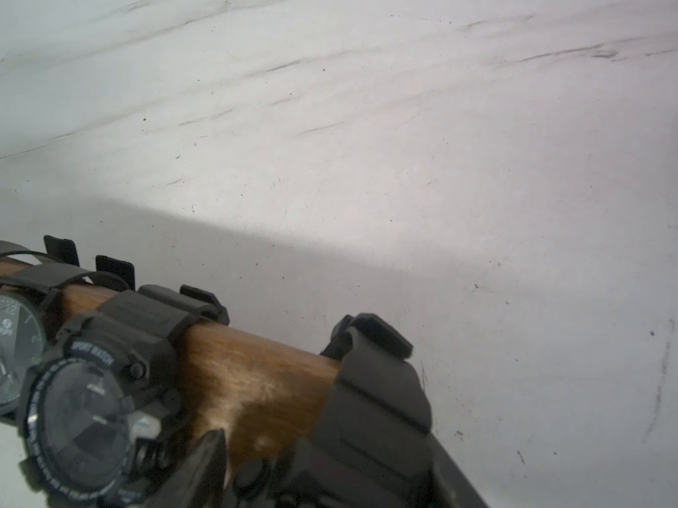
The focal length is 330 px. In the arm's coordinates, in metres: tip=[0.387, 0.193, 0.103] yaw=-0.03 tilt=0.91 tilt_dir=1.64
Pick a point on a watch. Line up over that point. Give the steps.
Watch: at (101, 418)
Spot straight below the gripper: (315, 448)
Gap right in the picture ≈ -0.063 m
Gap up in the picture ≈ 0.007 m
Picture right, in the arm's axes = (cos(yaw), sin(yaw)) = (cos(-0.03), sin(-0.03)) = (1.000, -0.030)
Picture up, in the arm's axes = (-sin(yaw), cos(yaw)) = (0.030, 1.000)
Move = gap right × picture right + gap up × picture up = -0.063 × (1.000, -0.030) + 0.007 × (0.030, 1.000) = (-0.063, 0.009) m
Goal = tip + move = (0.387, 0.193) + (-0.063, 0.009) = (0.324, 0.202) m
Distance to move = √((-0.063)² + 0.009²) = 0.064 m
Lined up before moving (within 0.02 m)? 0.064 ≥ 0.02, so no
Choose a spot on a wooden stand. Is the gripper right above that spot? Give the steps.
Wooden stand: at (254, 386)
Spot straight below the gripper: (315, 448)
Gap right in the picture ≈ -0.019 m
Gap up in the picture ≈ 0.015 m
Picture right, in the arm's axes = (cos(yaw), sin(yaw)) = (cos(-0.03), sin(-0.03)) = (1.000, -0.030)
Picture up, in the arm's axes = (-sin(yaw), cos(yaw)) = (0.030, 1.000)
Move = gap right × picture right + gap up × picture up = -0.019 × (1.000, -0.030) + 0.015 × (0.030, 1.000) = (-0.019, 0.016) m
Goal = tip + move = (0.387, 0.193) + (-0.019, 0.016) = (0.368, 0.209) m
Distance to move = √((-0.019)² + 0.016²) = 0.025 m
Lined up (within 0.02 m)? 0.025 ≥ 0.02, so no
